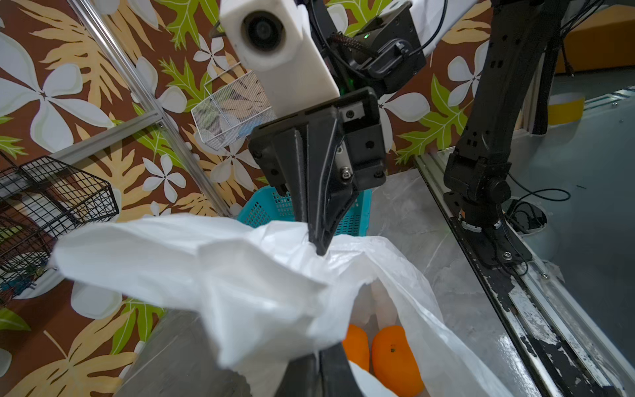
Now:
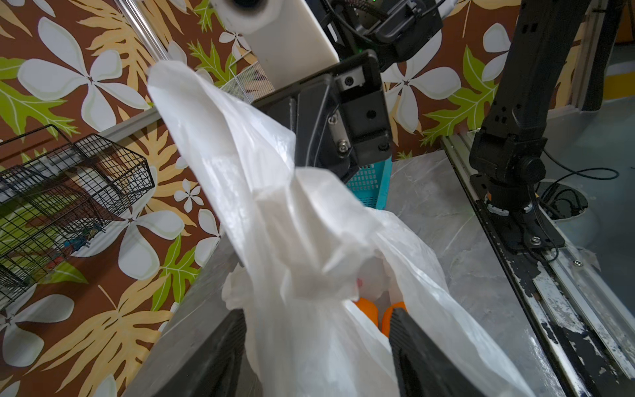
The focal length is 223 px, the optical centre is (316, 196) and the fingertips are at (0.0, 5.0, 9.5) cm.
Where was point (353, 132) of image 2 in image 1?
[353, 159]
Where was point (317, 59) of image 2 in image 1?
[320, 93]
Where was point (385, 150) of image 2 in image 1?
[380, 177]
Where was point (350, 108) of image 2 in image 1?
[351, 138]
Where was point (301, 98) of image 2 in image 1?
[310, 130]
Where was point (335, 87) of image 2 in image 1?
[340, 119]
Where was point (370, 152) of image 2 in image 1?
[367, 178]
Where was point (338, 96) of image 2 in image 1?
[342, 128]
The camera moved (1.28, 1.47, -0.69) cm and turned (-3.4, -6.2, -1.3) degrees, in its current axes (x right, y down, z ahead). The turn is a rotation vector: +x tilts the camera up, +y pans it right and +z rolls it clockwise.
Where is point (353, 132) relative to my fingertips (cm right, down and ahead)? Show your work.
Match in image 1: (353, 159)
Lens distortion: small, but non-square pixels can throw off triangulation
Depth by eye ≈ 15.8 cm
Right of the camera ≈ 2.6 cm
Down from the camera ≈ -4.3 cm
From the fingertips = (right, down, depth) - fingertips = (2.6, -4.3, 15.8) - (0.0, 5.0, 9.5) = (2.6, -9.3, 6.3) cm
Between the fingers? no
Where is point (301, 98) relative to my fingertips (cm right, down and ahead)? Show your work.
Match in image 1: (310, 130)
Lens distortion: small, but non-square pixels can throw off triangulation
Depth by eye ≈ 13.1 cm
Right of the camera ≈ -0.8 cm
Down from the camera ≈ -5.4 cm
From the fingertips = (right, down, depth) - fingertips = (-0.8, -5.4, 13.1) - (0.0, 5.0, 9.5) = (-0.8, -10.4, 3.6) cm
Between the fingers? no
